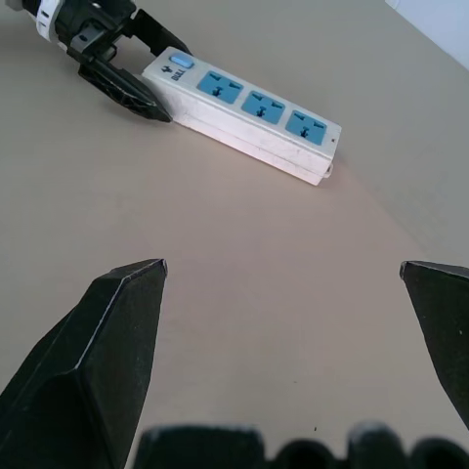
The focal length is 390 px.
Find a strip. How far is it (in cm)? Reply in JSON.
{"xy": [255, 104], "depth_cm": 34.1}
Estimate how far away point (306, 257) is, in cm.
31.7
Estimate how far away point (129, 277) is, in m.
0.078
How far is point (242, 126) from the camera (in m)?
0.331
